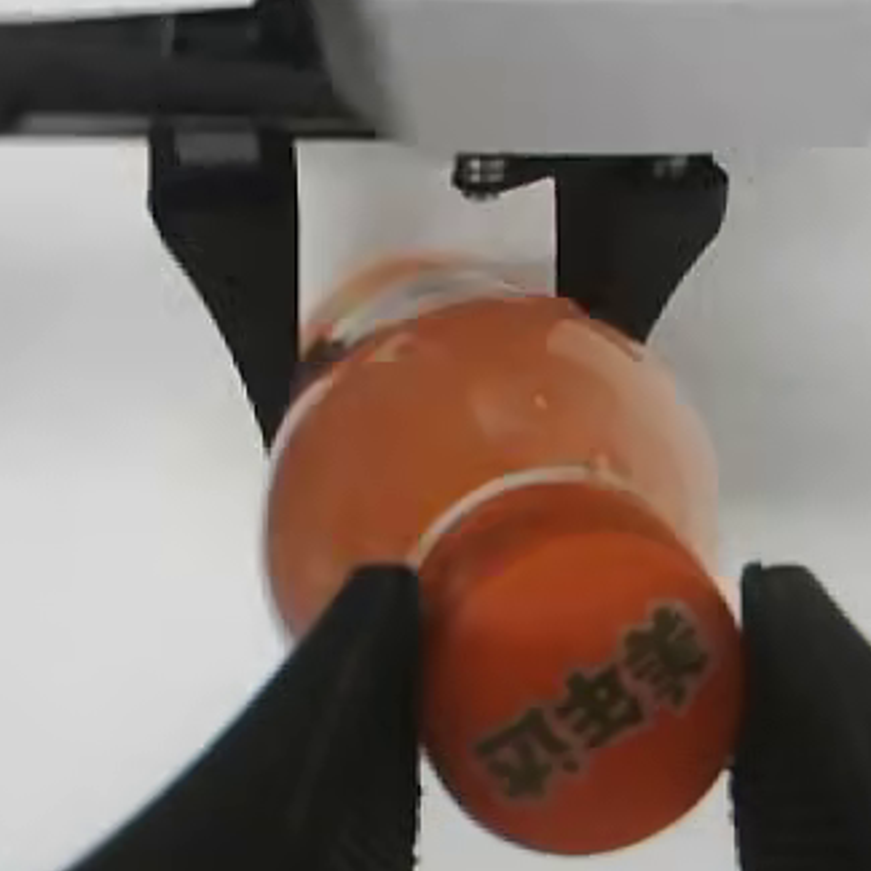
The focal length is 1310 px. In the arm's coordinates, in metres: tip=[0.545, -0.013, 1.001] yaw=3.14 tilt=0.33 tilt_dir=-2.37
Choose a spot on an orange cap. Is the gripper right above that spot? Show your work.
Orange cap: pixel (580, 698)
Spot straight below the gripper: (583, 673)
Gap right in the picture ≈ -0.003 m
Gap up in the picture ≈ 0.003 m
Picture right, in the arm's axes = (cos(yaw), sin(yaw)) = (cos(3.14), sin(3.14)) = (-1.000, 0.002)
Picture up, in the arm's axes = (-sin(yaw), cos(yaw)) = (-0.002, -1.000)
Move = gap right * picture right + gap up * picture up = -0.003 * (-1.000, 0.002) + 0.003 * (-0.002, -1.000) = (0.003, -0.003) m
Goal = tip + move = (0.545, -0.013) + (0.003, -0.003) = (0.548, -0.016) m
Length of the move = sqrt(0.003^2 + (-0.003)^2) = 0.004 m
Lined up (within 0.02 m)? 0.004 < 0.02, so yes
